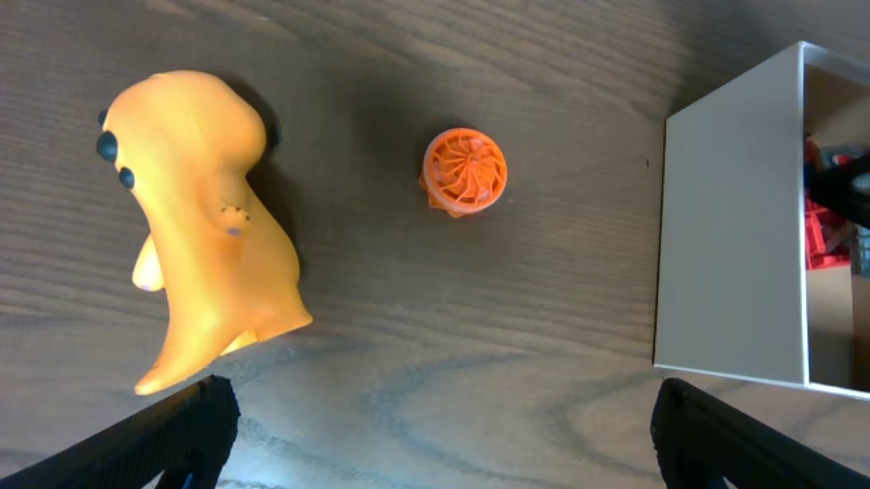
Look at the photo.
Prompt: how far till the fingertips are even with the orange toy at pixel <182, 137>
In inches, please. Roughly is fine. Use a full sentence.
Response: Along where the gripper points, the separation between its tips and the orange toy at pixel <182, 137> is 5 inches.

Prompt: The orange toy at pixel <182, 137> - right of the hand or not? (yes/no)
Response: No

